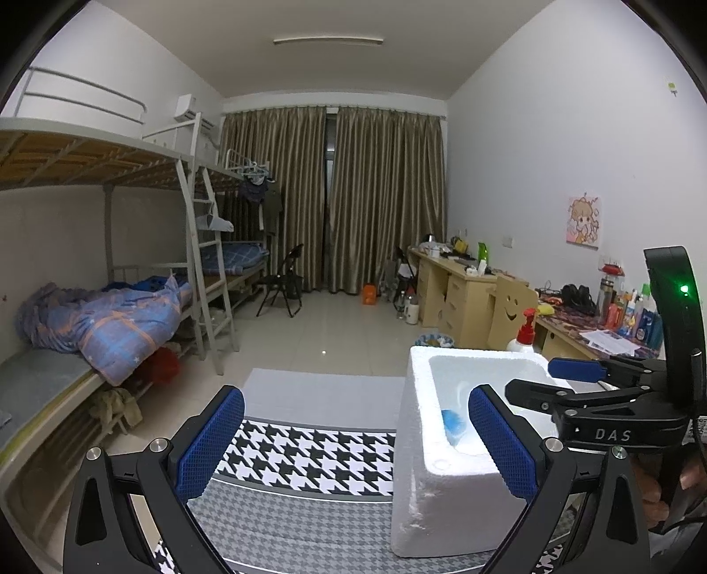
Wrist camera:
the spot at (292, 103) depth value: 3.10 m
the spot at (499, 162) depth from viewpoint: 2.10 m
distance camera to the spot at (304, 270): 3.83 m
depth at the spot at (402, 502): 0.19 m
